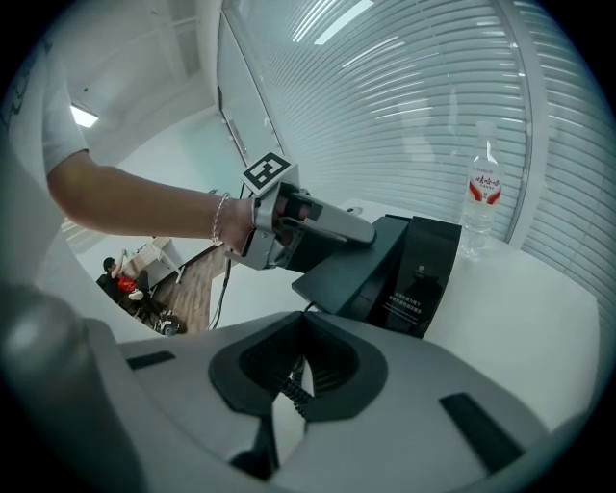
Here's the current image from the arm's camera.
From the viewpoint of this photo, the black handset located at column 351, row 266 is 5.8 inches away.
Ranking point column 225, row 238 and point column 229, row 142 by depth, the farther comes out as point column 229, row 142.
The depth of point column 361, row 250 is 6.3 inches.
